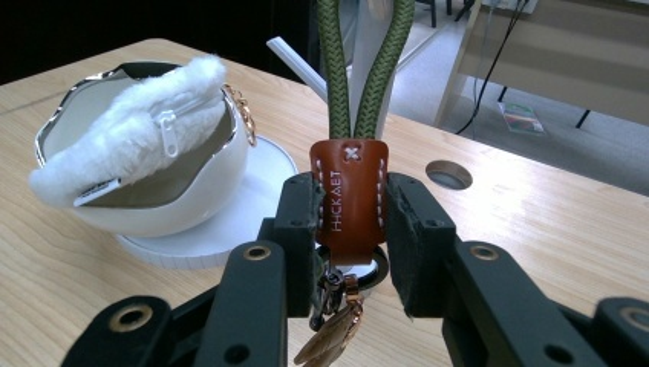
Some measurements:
How do the white bowl at (x=146, y=207) and the fluffy white pouch at (x=130, y=130) compare, which is closer to the camera?
Answer: The fluffy white pouch
Roughly how long would you say the fluffy white pouch at (x=130, y=130) is? (in inches)
Answer: 5 inches
